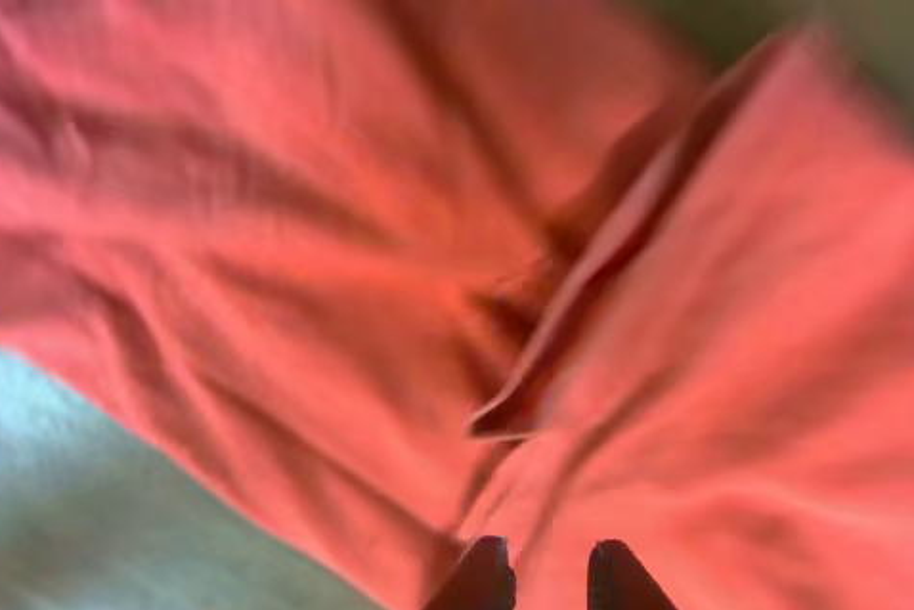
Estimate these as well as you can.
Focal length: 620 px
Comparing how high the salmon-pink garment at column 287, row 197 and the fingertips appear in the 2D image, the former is higher.
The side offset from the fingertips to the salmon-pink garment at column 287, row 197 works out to 3.4 inches left.
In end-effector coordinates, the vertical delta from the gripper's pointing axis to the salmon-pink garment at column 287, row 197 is 1.2 inches up.
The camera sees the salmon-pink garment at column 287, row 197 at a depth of 7.9 inches.
